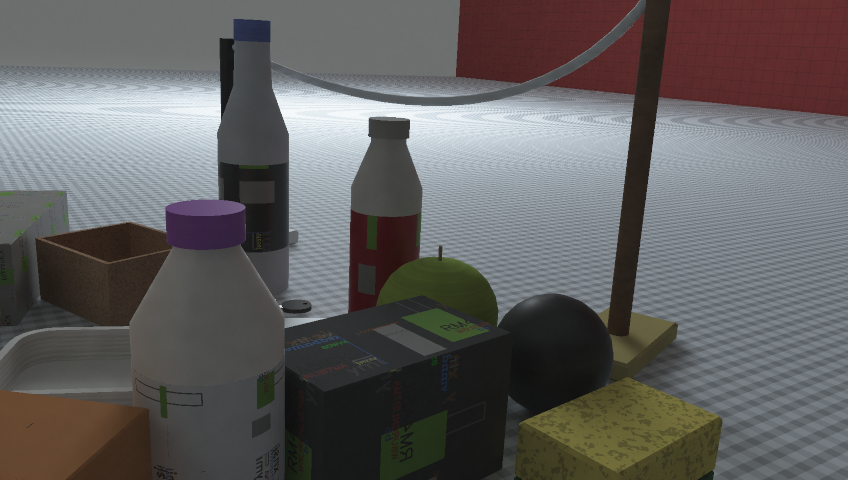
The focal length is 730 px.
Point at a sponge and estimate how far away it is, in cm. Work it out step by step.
Pixel: (619, 438)
Opposite edges: (519, 428), (720, 428)
Apparent size = 720 - 519 = 201 px
Actual size ≈ 10.6 cm
Depth = focal length · actual size / apparent size = 730 · 10.6 / 201 = 38.5 cm
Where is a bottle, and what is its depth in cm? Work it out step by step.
Pixel: (210, 353)
Opposite edges: (130, 339), (284, 339)
Apparent size = 284 - 130 = 154 px
Actual size ≈ 5.8 cm
Depth = focal length · actual size / apparent size = 730 · 5.8 / 154 = 27.5 cm
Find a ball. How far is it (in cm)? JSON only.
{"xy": [556, 351], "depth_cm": 41.7}
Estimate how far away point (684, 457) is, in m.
0.361
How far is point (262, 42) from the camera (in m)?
0.601
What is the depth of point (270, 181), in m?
0.616
